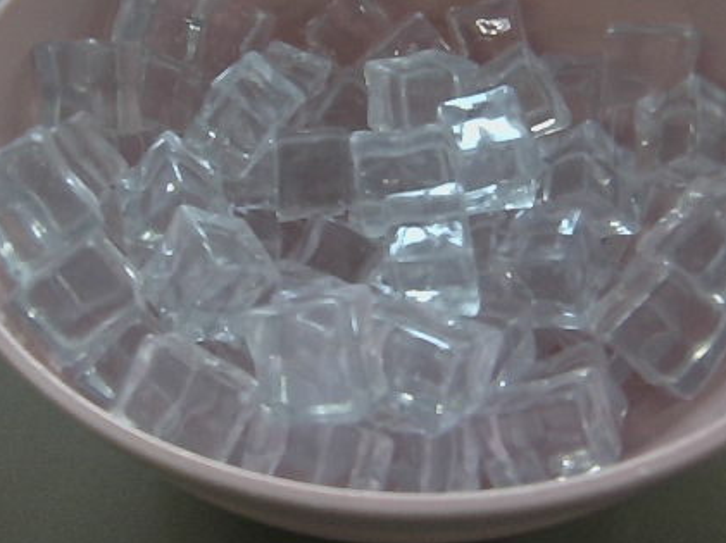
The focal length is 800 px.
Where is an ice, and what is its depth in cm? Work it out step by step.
Location: (497, 161)
Opposite edges: (476, 93), (511, 207)
Size in the image = √((511 − 476)² + (207 − 93)²) = 119 px
Real size ≈ 3.1 cm
Distance from the camera = focal length × real size ÷ size in the image = 800 × 3.1 ÷ 119 = 20.8 cm
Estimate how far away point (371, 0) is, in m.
0.253
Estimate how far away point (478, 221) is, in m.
0.198
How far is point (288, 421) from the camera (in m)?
0.154
